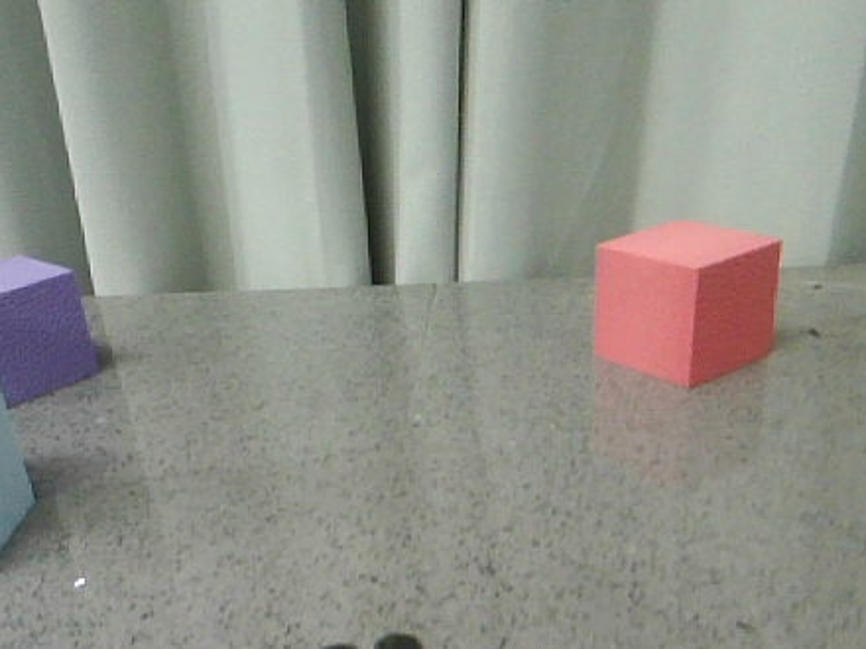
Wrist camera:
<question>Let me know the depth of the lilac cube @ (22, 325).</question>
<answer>About 50.5 centimeters</answer>
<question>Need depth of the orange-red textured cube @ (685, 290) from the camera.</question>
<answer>About 44.3 centimeters</answer>
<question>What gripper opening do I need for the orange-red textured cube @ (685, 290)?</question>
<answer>About 8.3 centimeters</answer>
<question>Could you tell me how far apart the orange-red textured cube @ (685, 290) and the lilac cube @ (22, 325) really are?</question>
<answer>About 33.0 centimeters</answer>
